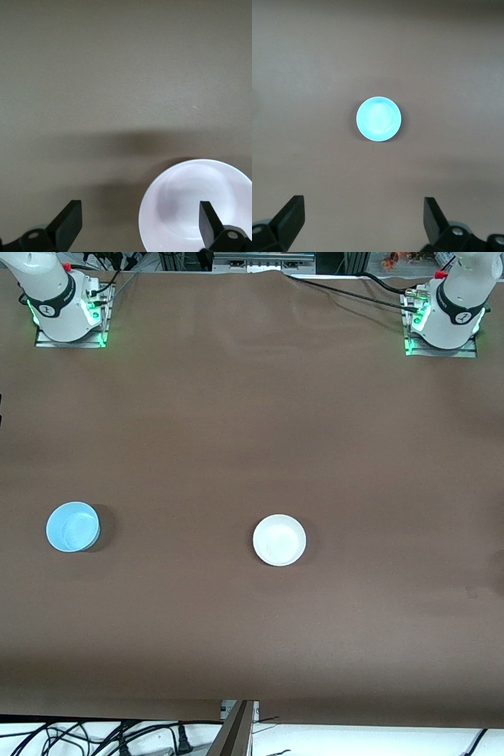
<question>Forward distance along the tool axis, fingertips to the bowl seen at <194, 202>? Tell me briefly.</question>
<answer>Looks like 7 centimeters.</answer>
<question>gripper to the bowl seen at <194, 202>: go left or go right? Answer in a sentence.</question>
<answer>The answer is right.</answer>
